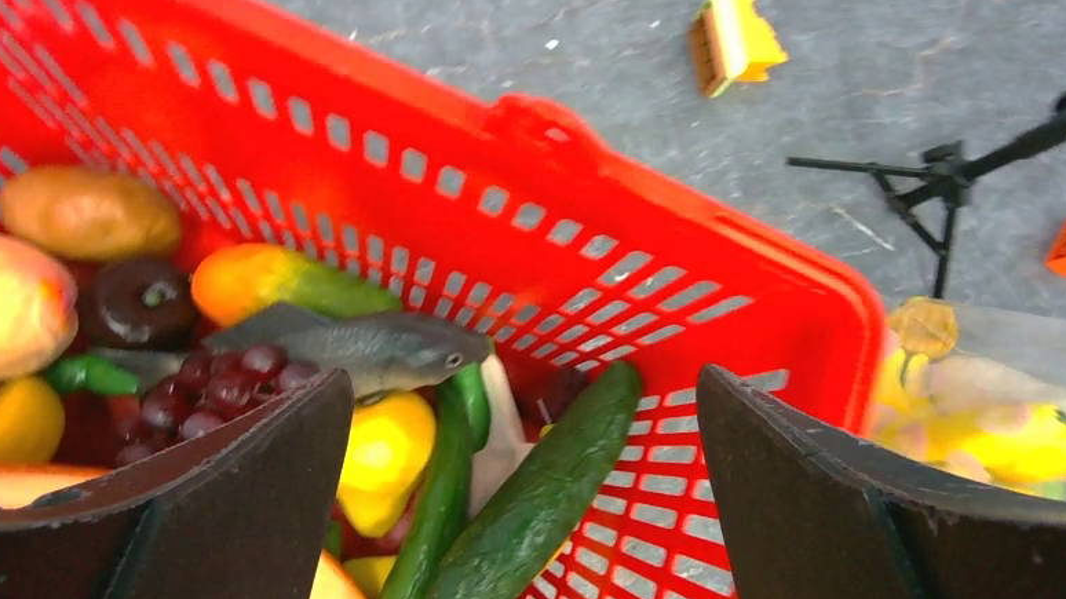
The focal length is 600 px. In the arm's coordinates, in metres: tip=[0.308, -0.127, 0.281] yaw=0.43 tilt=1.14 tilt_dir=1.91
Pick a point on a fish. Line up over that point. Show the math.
Fish: pixel (401, 350)
Going straight down, the gripper lands at: (451, 425)
Gap right in the image: about -0.031 m
Gap up in the image: about 0.038 m
Image right, in the arm's axes = (cos(yaw), sin(yaw)) = (cos(0.43), sin(0.43)) = (0.909, 0.417)
Image up, in the arm's axes = (-sin(yaw), cos(yaw)) = (-0.417, 0.909)
Move = gap right * image right + gap up * image up = -0.031 * (0.909, 0.417) + 0.038 * (-0.417, 0.909) = (-0.044, 0.022) m
Target = tip + move = (0.308, -0.127) + (-0.044, 0.022) = (0.264, -0.105) m
Length of the move = sqrt((-0.044)^2 + 0.022^2) = 0.049 m
Lined up before the move (within 0.02 m)? 0.049 >= 0.02, so no
